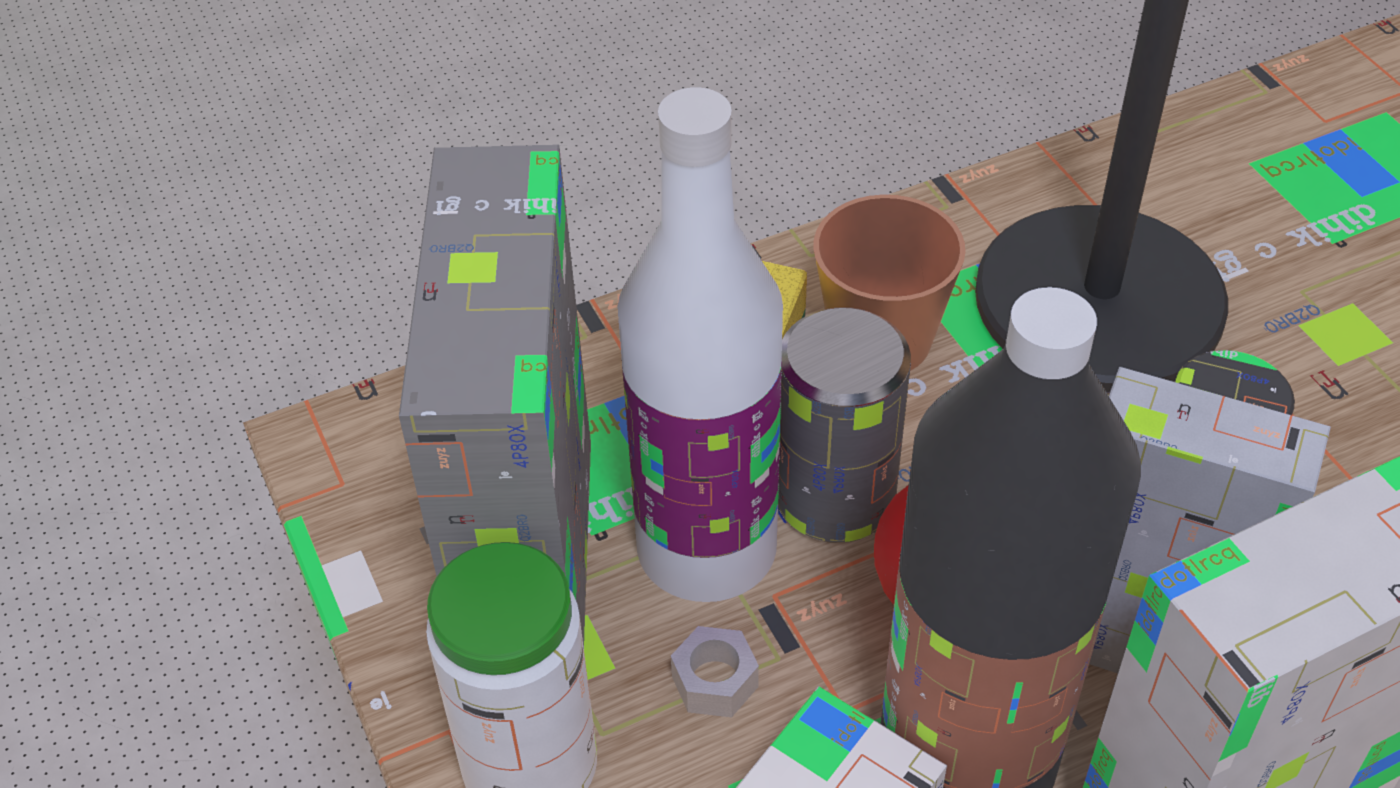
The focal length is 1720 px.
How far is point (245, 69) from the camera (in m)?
2.288
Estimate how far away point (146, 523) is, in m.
1.798
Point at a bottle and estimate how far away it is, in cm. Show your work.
Position in the image: (702, 371)
Edge pixels: (620, 344), (781, 344)
Size in the image = 781 − 620 = 161 px
Physical size ≈ 7.3 cm
Depth = focal length × physical size ÷ size in the image = 1720 × 7.3 ÷ 161 = 78.0 cm
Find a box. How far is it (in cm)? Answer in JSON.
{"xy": [498, 362], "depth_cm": 71.9}
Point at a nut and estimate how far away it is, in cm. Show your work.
Position in the image: (712, 650)
Edge pixels: (671, 666), (758, 676)
Size in the image = √((758 − 671)² + (676 − 666)²) = 88 px
Physical size ≈ 4.4 cm
Depth = focal length × physical size ÷ size in the image = 1720 × 4.4 ÷ 88 = 86.0 cm
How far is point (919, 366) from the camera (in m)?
1.011
